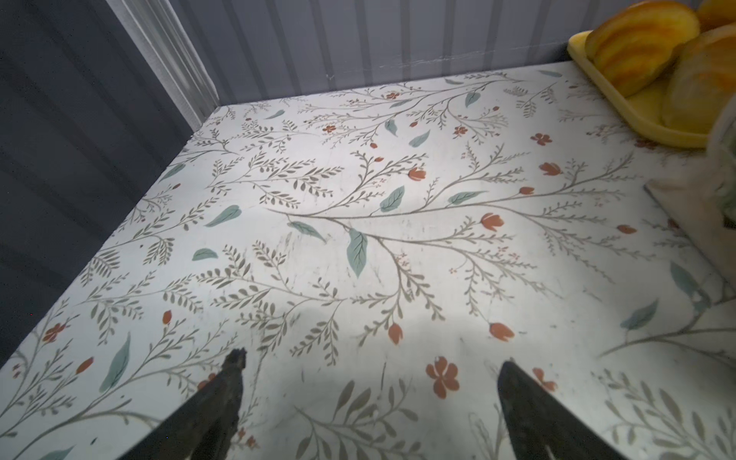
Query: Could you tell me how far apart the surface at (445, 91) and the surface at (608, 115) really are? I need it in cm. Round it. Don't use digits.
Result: sixteen centimetres
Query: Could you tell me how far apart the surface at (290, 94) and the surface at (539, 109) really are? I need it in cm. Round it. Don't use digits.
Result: thirty-four centimetres
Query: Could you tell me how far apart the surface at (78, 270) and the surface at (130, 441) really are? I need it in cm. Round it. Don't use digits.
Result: twenty-two centimetres
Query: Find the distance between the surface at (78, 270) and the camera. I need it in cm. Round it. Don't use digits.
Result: twenty-six centimetres
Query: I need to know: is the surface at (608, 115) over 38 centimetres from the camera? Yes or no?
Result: no
